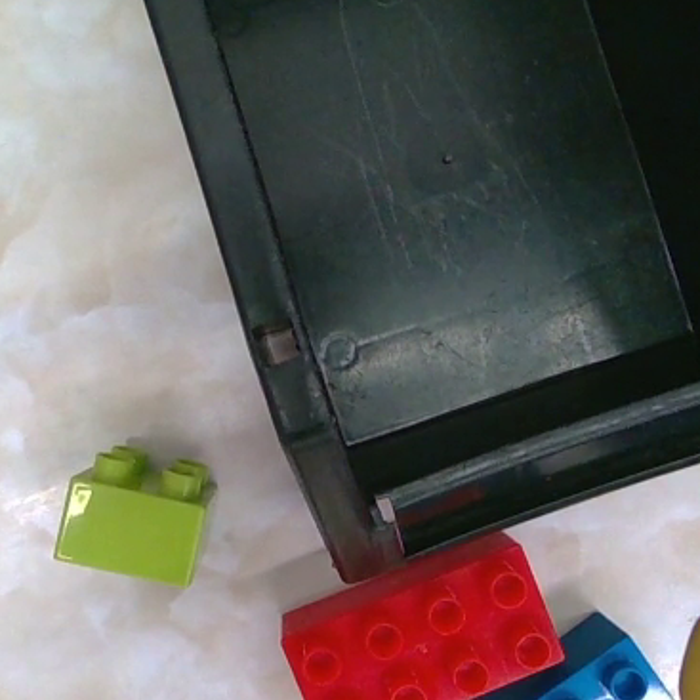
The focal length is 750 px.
If the red lego @ (403, 645) had been mistakenly moved to exactly where the lime brick @ (132, 519) is, which way would it need to go back in the image, left or right? -> Right
If this photo were printed on thin paper and viewed through the back against a light, would the red lego @ (403, 645) appear to the right or left of the lime brick @ (132, 519)? -> Left
If y increases upward from the bottom of the image, is the y of the lime brick @ (132, 519) minus the y of the red lego @ (403, 645) positive or negative? -> Positive
Mirror this picture across its horizontal midline: is the black bin @ (565, 182) now right or left of centre? -> Right
